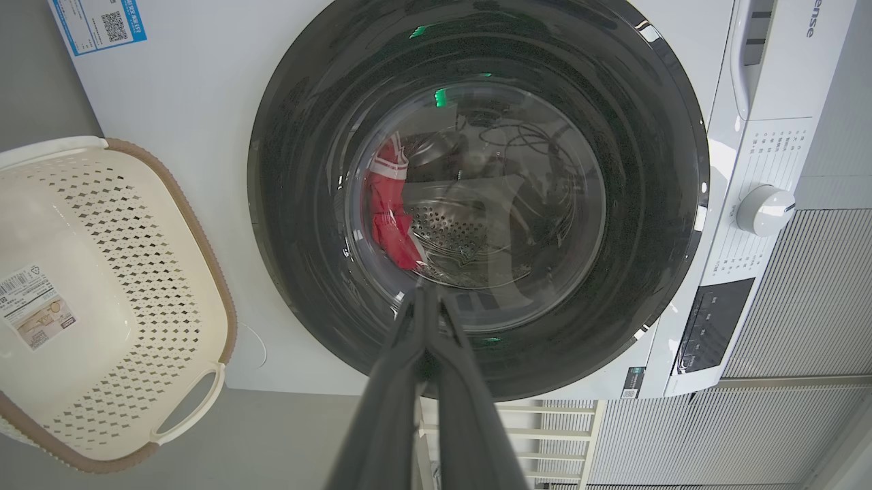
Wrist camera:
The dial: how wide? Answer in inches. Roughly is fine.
Approx. 2 inches
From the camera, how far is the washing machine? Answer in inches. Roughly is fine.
Approx. 15 inches
